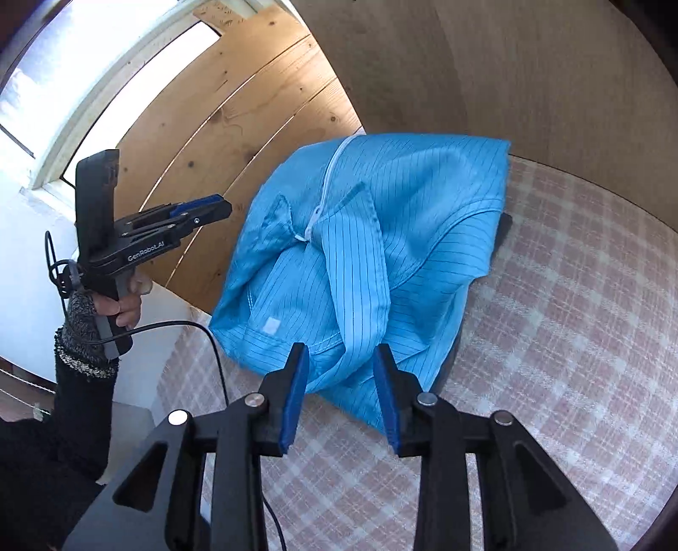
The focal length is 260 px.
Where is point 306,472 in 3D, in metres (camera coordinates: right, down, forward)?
(-0.032, 0.178, 0.200)

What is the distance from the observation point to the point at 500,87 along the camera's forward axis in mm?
166

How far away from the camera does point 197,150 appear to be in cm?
28.5

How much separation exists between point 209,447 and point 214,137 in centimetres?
36.6

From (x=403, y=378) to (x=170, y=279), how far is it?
37.0cm

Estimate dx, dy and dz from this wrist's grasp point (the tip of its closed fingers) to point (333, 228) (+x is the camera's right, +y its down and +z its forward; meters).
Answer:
(-0.006, -0.075, 0.051)

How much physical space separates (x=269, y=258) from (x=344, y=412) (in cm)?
16.3

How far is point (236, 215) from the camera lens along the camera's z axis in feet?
1.157

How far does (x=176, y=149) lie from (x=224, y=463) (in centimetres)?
37.0

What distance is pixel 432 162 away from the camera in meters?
0.157

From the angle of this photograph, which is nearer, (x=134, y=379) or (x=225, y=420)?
(x=225, y=420)

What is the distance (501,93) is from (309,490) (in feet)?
1.412

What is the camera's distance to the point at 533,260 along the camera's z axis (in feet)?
0.566

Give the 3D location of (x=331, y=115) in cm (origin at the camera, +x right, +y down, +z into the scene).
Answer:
(-1.5, -27.5, 36.3)

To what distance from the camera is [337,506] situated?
0.170 metres

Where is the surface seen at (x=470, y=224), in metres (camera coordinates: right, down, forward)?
(0.077, -0.035, 0.140)

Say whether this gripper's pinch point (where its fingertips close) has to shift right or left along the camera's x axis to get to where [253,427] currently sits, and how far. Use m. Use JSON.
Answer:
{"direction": "left", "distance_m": 0.026}

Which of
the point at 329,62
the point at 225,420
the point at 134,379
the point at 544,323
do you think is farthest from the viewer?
the point at 134,379

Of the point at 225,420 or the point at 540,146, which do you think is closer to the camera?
the point at 225,420

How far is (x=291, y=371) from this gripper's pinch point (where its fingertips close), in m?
0.042

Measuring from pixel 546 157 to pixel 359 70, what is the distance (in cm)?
25.5

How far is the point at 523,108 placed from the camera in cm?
16.6

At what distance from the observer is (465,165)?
0.477 feet

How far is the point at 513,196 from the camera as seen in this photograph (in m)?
0.201

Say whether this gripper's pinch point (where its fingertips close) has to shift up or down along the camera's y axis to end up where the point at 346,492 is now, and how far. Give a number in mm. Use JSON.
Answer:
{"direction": "down", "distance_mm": 144}

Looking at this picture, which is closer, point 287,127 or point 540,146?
point 540,146

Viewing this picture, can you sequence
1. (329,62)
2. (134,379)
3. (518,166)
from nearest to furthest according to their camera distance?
(518,166) → (329,62) → (134,379)
